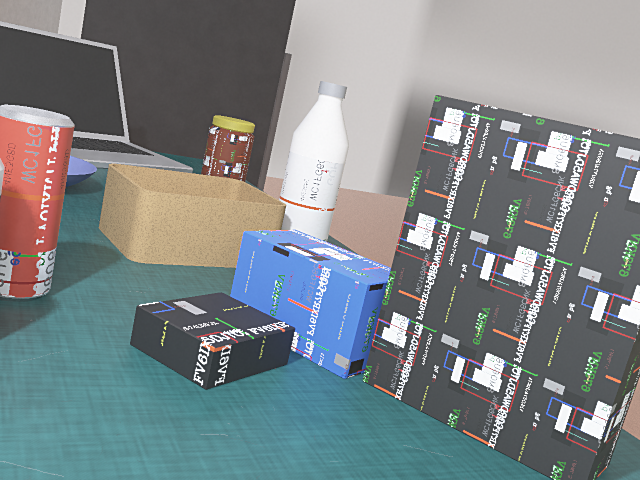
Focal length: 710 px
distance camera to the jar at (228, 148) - 109.7 cm
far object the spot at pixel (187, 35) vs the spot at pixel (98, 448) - the spot at pixel (187, 35)
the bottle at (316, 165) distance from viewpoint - 75.1 cm
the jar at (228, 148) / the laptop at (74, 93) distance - 36.4 cm
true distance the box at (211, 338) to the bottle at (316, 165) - 34.5 cm
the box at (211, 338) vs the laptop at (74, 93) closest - the box
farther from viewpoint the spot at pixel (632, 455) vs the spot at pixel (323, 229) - the spot at pixel (323, 229)
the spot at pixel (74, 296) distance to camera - 54.1 cm
